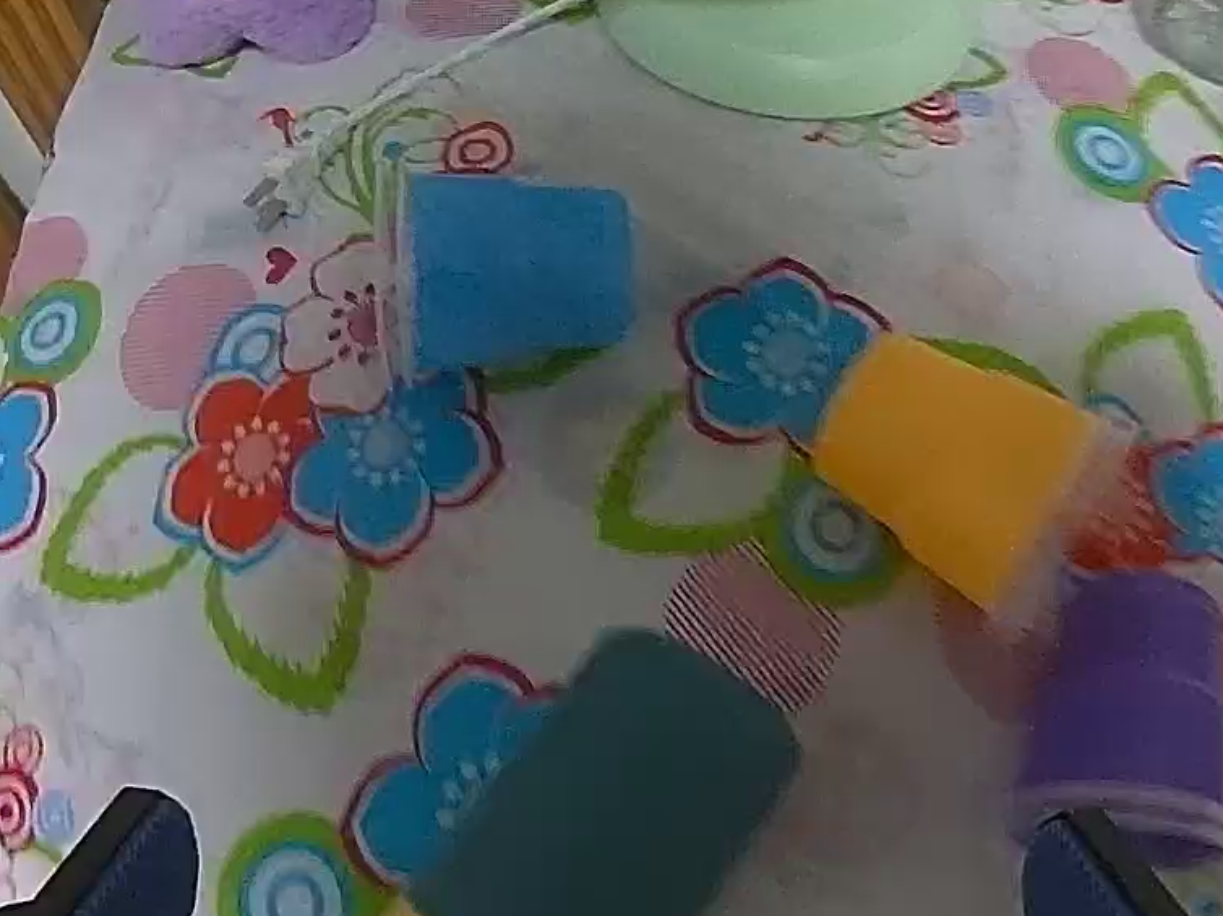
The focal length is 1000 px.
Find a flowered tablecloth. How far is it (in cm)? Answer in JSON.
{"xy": [203, 616], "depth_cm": 31.4}
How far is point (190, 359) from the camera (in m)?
0.35
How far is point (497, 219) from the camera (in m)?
0.30
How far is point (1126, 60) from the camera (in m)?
0.40
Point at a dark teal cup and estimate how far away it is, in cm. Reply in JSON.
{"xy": [596, 860], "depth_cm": 22.9}
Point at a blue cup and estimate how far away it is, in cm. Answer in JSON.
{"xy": [511, 276], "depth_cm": 29.9}
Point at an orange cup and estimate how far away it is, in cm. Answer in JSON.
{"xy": [952, 470], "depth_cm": 26.2}
